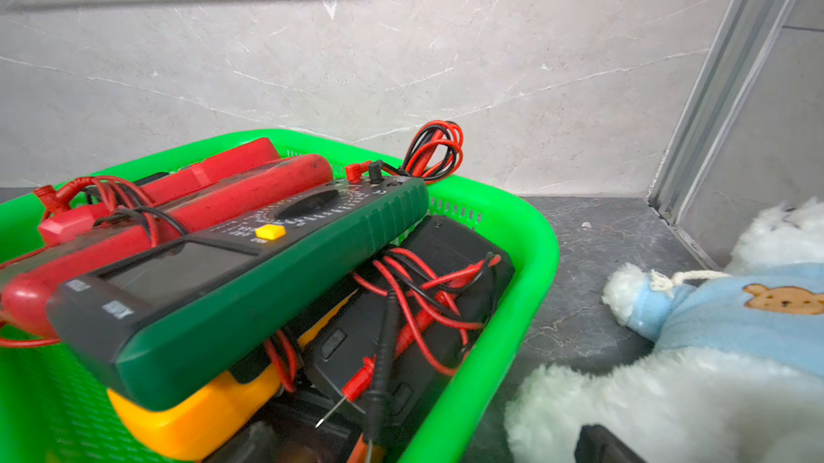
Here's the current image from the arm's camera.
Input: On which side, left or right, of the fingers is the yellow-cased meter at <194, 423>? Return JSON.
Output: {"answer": "left"}
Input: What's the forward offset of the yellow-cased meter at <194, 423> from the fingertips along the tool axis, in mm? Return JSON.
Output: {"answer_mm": 19}
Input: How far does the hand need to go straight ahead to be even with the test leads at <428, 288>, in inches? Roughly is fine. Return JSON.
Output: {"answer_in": 3}
